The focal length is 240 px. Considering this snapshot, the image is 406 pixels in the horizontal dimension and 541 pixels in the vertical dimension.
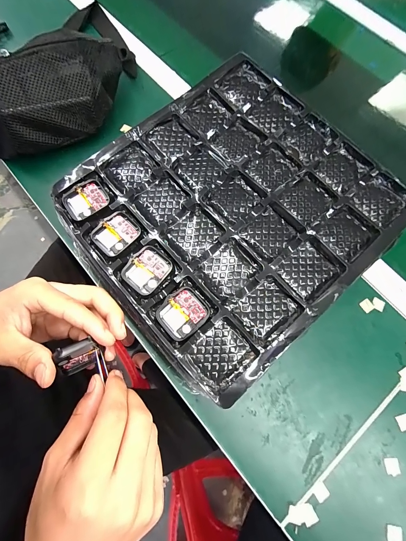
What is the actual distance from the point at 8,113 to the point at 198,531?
0.972m

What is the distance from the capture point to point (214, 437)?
301 millimetres

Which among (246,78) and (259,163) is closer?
(259,163)

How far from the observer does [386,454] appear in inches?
12.56

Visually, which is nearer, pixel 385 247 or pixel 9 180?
pixel 385 247

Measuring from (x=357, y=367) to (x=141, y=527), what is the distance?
0.304 m

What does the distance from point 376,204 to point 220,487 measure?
1113mm

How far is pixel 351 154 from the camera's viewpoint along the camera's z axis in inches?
11.27

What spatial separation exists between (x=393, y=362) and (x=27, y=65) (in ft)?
2.037

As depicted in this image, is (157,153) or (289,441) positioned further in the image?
(289,441)

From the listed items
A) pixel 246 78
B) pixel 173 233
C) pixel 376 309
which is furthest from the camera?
pixel 376 309

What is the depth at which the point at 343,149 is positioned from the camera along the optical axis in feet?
0.934

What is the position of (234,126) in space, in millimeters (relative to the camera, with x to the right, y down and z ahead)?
(35, -169, 287)

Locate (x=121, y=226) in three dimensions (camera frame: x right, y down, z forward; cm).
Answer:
(-8.3, -4.5, 23.7)

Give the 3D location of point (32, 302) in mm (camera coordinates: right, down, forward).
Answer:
(-139, 26, 185)

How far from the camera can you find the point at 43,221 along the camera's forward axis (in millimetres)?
1085

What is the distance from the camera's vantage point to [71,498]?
0.134 metres

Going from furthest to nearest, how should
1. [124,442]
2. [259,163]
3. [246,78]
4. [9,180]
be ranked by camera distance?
[9,180] > [246,78] > [259,163] > [124,442]

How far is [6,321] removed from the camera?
18.3cm

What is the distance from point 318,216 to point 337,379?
214 millimetres

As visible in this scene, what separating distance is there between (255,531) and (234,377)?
0.409m

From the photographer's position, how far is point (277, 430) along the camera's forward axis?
0.310m

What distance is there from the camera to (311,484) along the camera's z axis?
0.298m
